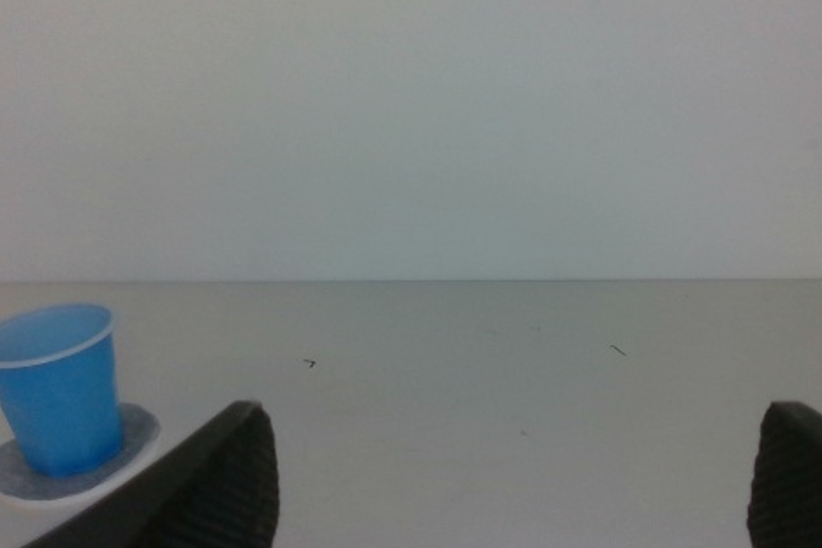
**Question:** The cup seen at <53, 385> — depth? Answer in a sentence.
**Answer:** The cup seen at <53, 385> sits 15.8 inches from the camera.

